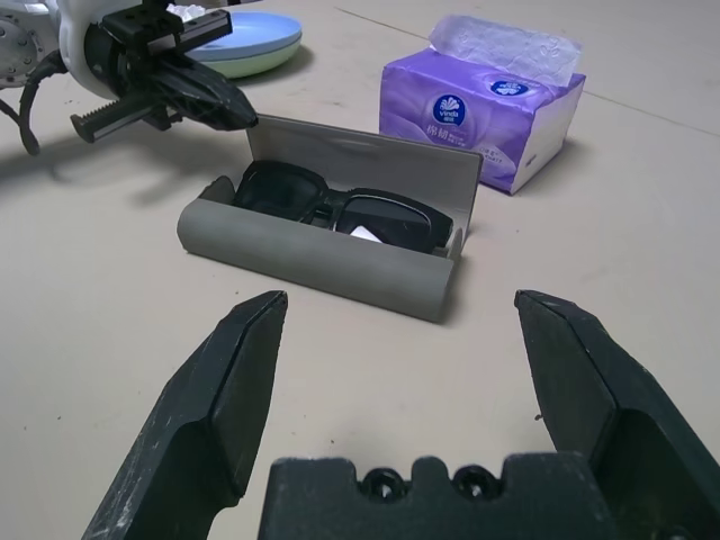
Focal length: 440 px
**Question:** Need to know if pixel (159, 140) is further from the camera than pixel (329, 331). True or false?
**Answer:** true

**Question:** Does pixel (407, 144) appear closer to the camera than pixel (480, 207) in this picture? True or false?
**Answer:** true

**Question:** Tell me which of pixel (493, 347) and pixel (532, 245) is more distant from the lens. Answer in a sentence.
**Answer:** Comparing pixel (532, 245) and pixel (493, 347), the more distant object is pixel (532, 245).

